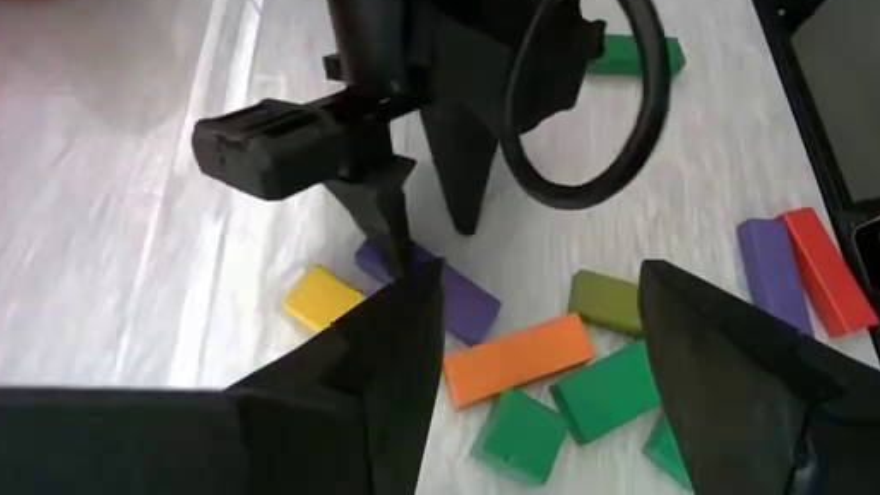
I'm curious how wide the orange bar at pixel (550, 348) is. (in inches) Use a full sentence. To fit around the orange bar at pixel (550, 348), the fingers should spread 0.9in.
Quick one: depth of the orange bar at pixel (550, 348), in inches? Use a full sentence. The camera is separated from the orange bar at pixel (550, 348) by 10.6in.
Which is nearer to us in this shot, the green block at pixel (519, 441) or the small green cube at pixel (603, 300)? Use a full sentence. Checking the green block at pixel (519, 441) against the small green cube at pixel (603, 300), the one with less depth is the green block.
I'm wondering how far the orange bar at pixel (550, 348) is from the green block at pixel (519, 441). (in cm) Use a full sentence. In the real scene, the green block at pixel (519, 441) and the orange bar at pixel (550, 348) are separated by 4.9cm, point to point.
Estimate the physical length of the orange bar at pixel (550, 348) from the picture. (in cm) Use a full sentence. The physical length of the orange bar at pixel (550, 348) comes to roughly 7.2cm.
